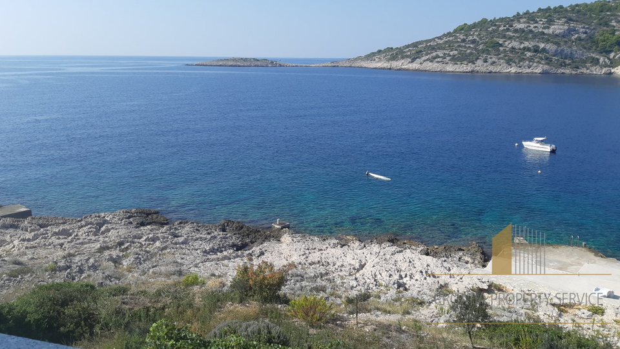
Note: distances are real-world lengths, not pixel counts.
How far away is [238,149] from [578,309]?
131 ft

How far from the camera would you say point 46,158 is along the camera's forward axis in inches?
1813

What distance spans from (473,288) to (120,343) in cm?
1483

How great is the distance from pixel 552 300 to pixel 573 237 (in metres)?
12.3

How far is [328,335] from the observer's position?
527 inches

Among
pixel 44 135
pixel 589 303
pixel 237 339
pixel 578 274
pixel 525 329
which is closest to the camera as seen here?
pixel 237 339

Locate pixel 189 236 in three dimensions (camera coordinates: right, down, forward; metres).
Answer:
(-7.35, 3.76, 28.23)

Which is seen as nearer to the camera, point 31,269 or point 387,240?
point 31,269

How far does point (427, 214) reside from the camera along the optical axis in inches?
1302

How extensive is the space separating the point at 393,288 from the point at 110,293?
38.3 feet

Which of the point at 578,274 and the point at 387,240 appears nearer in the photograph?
the point at 578,274

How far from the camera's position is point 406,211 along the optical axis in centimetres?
3397

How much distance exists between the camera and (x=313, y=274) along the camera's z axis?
22.0 m

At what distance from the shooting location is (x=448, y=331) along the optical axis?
48.3ft

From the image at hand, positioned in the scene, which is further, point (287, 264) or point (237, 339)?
point (287, 264)

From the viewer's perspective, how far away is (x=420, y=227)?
31.0 metres

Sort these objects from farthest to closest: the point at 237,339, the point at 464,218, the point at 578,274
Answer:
1. the point at 464,218
2. the point at 578,274
3. the point at 237,339

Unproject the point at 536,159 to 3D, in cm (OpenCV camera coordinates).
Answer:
(2395, -154, 4897)

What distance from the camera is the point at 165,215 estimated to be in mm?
32562

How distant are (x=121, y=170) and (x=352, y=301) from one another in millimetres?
31544

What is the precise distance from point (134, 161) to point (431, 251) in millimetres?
31841

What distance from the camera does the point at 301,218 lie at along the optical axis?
107 ft

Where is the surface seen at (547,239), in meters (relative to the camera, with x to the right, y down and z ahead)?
(14.81, 4.04, 28.80)
